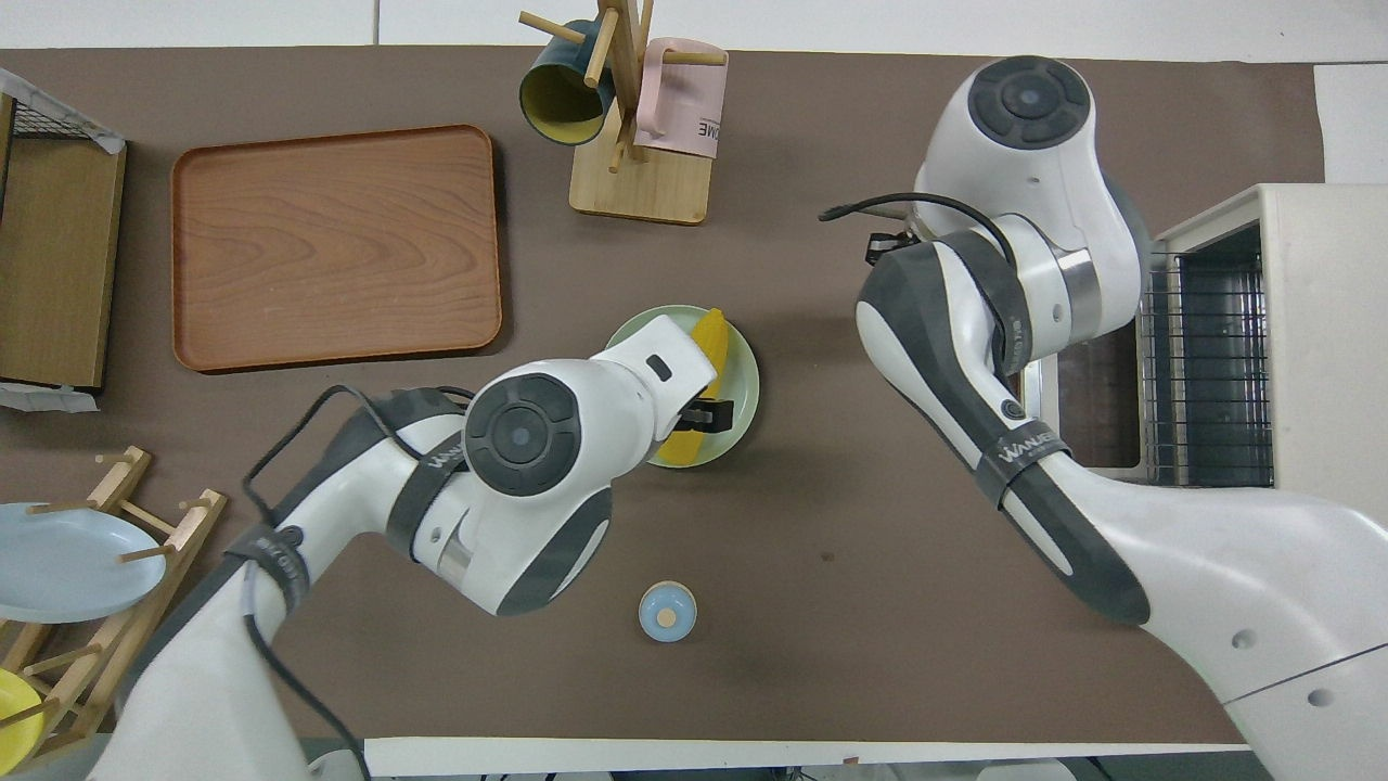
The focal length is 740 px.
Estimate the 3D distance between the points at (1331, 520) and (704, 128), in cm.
54.5
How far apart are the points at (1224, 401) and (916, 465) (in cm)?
34.4
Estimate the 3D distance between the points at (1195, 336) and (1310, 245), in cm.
18.5
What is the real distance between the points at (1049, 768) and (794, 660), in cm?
34.7
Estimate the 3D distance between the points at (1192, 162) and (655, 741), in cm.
91.5
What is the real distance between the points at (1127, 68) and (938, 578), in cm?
64.3
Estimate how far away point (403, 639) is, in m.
0.821
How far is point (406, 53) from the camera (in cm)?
88.3
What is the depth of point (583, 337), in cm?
85.5
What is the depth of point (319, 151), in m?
0.873
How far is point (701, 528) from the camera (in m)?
0.840
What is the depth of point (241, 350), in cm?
84.7
